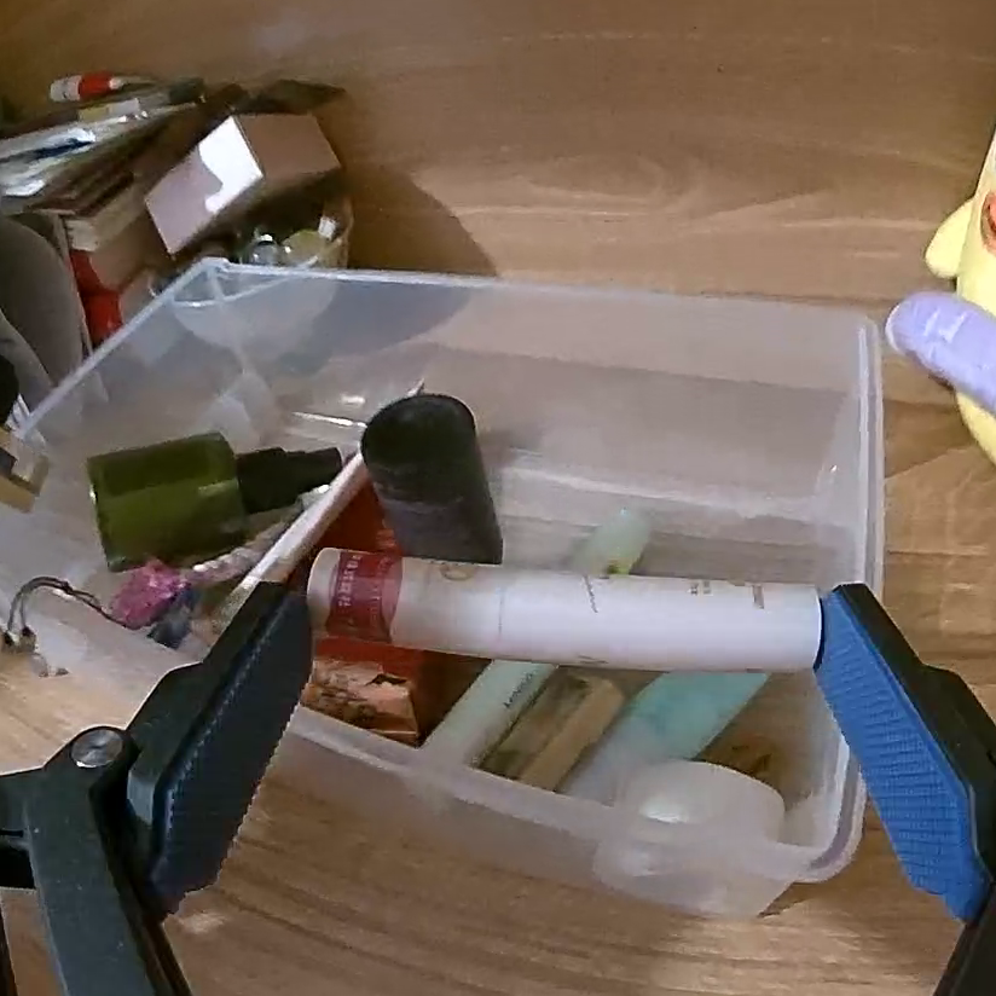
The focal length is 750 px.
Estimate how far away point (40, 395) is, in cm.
31.1
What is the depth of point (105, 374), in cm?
23.6
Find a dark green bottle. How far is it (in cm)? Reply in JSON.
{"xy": [178, 503], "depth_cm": 22.4}
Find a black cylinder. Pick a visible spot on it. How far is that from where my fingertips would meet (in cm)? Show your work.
Where the fingertips would meet: pixel (563, 608), depth ≈ 12.9 cm
Black cylinder: pixel (420, 447), depth ≈ 15.7 cm
Forward = object depth − fingertip depth = 15.7 − 12.9 = 2.8 cm
Right of the fingertips ≈ -3.0 cm
Down from the fingertips ≈ -2.7 cm
Distance = √(forward² + right² + down²) = √(2.8² + (-3.0)² + (-2.7)²) = 4.9 cm
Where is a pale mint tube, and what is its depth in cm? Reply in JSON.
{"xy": [507, 688], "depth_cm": 19.0}
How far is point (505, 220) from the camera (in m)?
0.371
